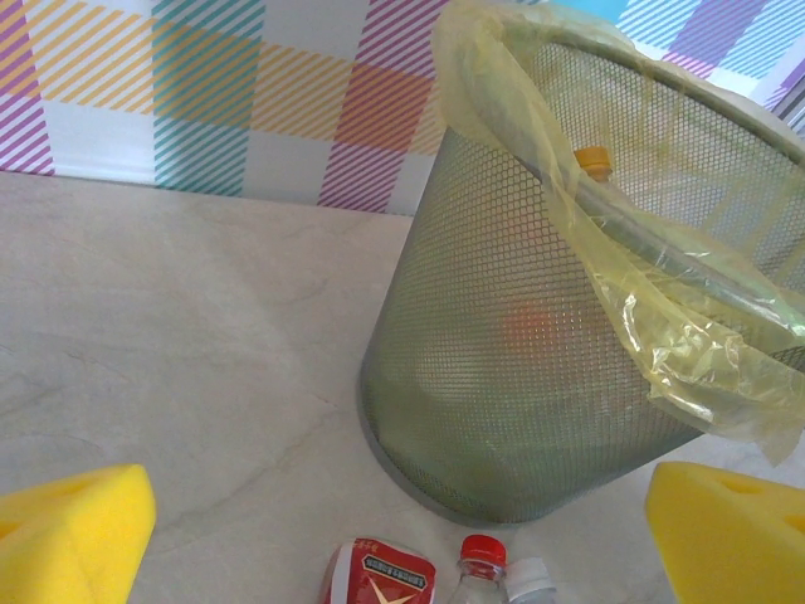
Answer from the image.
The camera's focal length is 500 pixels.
the red-labelled bottle at pixel (482, 563) lateral displacement relative to the gripper ... 0.056 m to the right.
the red-labelled bottle at pixel (482, 563) forward offset from fingertips along the tool axis ... 0.145 m.
Image vertical correction to aim the gripper at the red-labelled bottle at pixel (482, 563) ... Down.
